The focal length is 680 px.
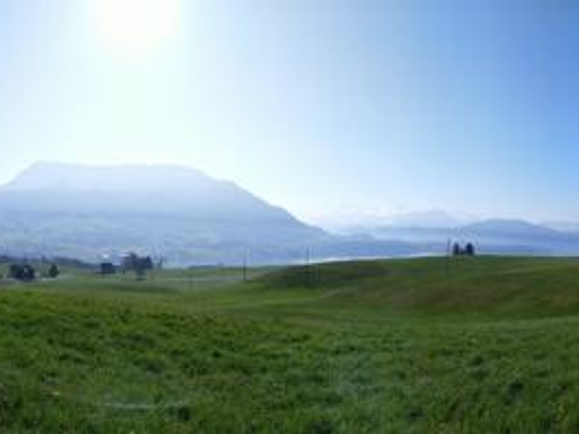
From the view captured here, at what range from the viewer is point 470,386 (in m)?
11.0

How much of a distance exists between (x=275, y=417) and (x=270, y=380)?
10.1 feet

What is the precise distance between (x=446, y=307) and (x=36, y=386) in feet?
117

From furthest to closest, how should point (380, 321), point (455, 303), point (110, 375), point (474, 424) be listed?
point (455, 303), point (380, 321), point (110, 375), point (474, 424)

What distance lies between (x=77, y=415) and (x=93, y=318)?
910cm

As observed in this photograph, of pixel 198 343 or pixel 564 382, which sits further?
pixel 198 343

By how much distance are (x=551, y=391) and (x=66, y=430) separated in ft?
23.0

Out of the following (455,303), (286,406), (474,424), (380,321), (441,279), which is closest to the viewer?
(474,424)

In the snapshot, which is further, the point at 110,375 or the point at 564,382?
the point at 110,375

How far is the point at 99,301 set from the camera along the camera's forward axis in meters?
25.0

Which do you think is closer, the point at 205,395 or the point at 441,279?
the point at 205,395

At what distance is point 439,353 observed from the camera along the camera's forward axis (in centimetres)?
1578

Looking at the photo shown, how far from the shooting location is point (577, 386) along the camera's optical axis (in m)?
9.89

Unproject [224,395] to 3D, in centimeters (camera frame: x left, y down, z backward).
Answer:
(110, 315, -1214)

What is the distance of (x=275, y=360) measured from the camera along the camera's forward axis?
15825mm

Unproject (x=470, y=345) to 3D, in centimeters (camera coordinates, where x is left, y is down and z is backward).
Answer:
(-456, 321, -1660)

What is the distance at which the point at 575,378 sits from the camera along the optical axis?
10450mm

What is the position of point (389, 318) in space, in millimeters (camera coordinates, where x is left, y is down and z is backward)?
(-5922, 5946, -39195)

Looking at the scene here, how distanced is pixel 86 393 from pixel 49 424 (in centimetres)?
198

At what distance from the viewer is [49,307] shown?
2093 cm

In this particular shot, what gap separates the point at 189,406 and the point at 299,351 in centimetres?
636

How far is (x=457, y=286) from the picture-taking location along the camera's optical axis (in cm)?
5137

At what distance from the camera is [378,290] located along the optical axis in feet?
192
